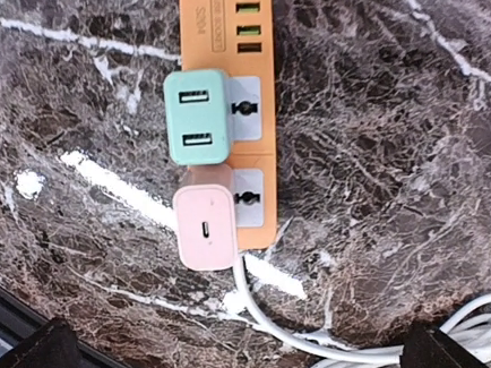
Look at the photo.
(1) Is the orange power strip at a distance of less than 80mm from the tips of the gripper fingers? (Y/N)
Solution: N.
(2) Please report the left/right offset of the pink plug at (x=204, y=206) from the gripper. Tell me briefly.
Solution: 17mm left, approximately.
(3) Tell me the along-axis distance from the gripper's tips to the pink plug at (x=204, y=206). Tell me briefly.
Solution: 81mm.
